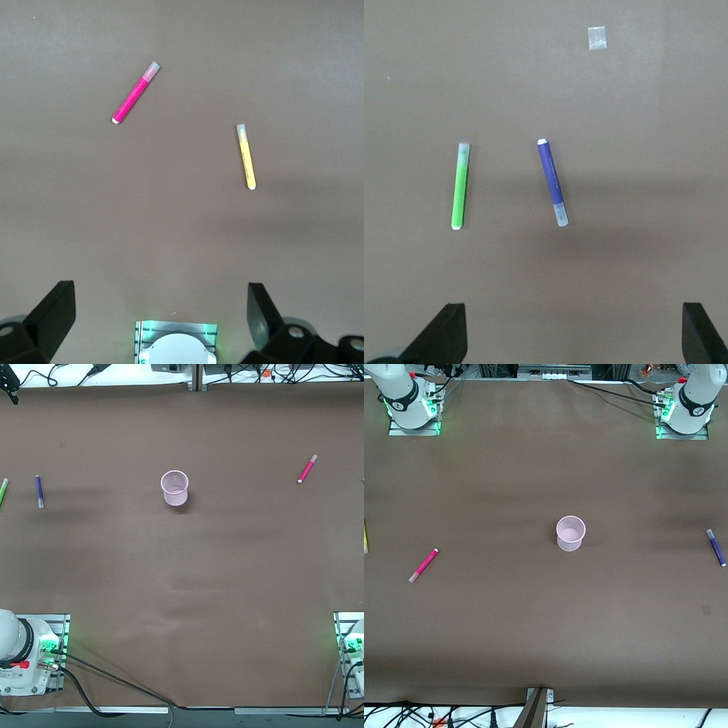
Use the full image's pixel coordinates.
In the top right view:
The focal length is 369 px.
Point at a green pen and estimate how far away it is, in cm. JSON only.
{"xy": [461, 185], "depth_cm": 54.5}
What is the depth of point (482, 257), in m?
0.571
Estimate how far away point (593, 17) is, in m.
0.504
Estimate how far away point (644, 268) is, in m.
0.567
